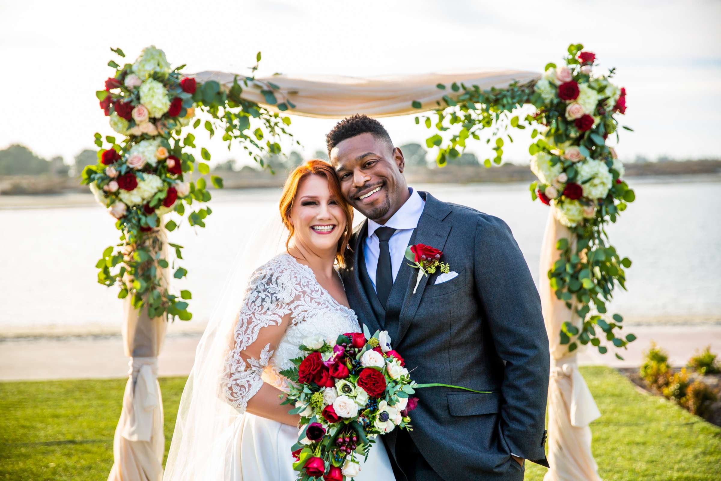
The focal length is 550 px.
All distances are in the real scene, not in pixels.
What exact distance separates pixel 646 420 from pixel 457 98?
3822 mm

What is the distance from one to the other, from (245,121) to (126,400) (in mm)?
1928

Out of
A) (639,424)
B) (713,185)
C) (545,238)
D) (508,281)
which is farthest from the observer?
(713,185)

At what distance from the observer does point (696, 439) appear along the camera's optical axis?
15.9ft

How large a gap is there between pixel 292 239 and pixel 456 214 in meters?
1.03

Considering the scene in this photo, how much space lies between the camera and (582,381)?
3.77 m

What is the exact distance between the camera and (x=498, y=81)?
360cm

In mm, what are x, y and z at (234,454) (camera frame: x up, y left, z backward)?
(-1051, 618, -2723)

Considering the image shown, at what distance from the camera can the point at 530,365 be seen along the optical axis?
2527 millimetres

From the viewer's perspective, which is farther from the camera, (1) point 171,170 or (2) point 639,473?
(2) point 639,473

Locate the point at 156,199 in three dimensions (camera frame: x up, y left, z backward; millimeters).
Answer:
(243, 1197, -3258)

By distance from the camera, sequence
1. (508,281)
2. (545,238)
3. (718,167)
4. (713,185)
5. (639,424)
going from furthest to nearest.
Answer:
1. (713,185)
2. (718,167)
3. (639,424)
4. (545,238)
5. (508,281)

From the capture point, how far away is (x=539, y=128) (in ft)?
12.3

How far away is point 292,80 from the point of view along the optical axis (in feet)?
11.3

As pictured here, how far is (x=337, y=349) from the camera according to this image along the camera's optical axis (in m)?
2.27

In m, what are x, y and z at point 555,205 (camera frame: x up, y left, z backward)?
(0.23, -1.31, -3.72)

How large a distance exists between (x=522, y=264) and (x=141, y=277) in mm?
2232

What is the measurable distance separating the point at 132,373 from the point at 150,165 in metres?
1.36

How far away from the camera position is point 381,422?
222 centimetres

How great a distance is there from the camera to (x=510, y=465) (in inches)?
101

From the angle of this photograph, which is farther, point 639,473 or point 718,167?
point 718,167

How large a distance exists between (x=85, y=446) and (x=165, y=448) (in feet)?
2.28

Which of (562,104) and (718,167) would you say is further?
(718,167)
